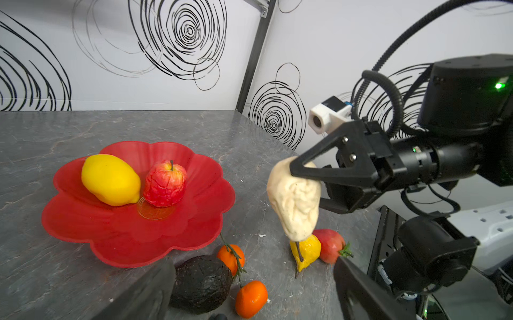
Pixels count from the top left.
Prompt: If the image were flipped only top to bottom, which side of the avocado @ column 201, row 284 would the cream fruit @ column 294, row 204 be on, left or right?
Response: Right.

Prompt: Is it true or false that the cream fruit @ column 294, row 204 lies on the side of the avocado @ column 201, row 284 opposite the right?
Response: False.

